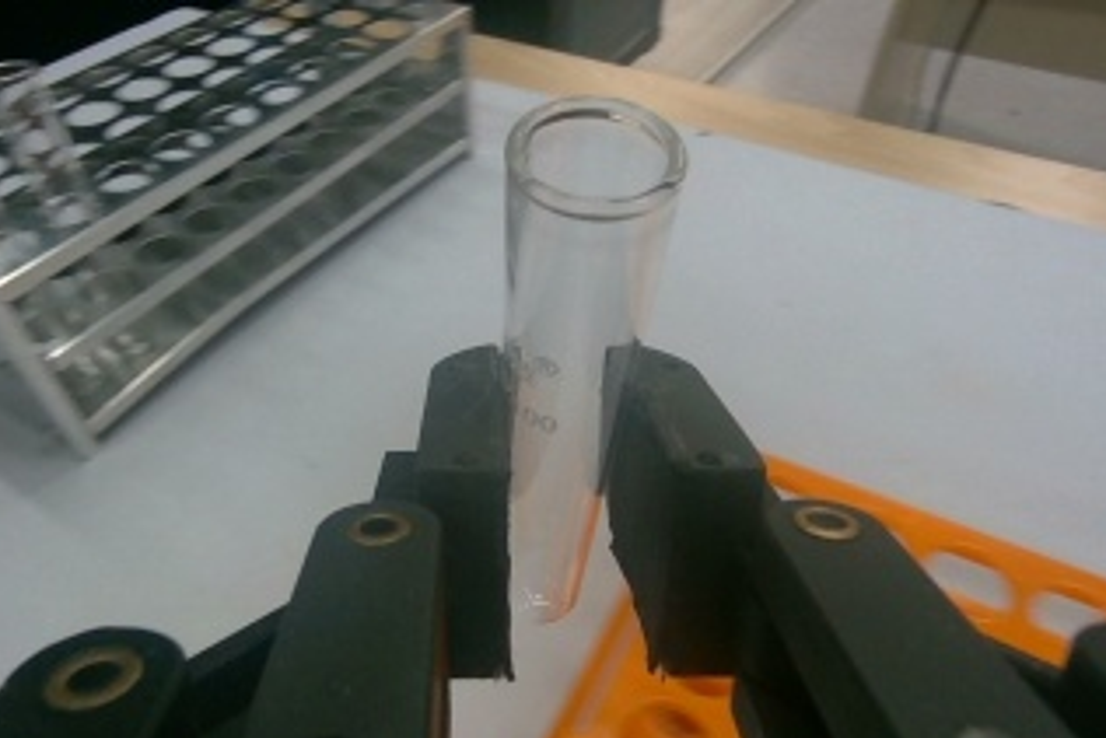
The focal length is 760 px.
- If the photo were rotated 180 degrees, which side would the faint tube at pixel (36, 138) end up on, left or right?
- Right.
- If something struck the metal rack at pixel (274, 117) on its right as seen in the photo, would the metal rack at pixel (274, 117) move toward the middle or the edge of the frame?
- The edge.
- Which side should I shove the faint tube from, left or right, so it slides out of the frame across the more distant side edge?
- Left.
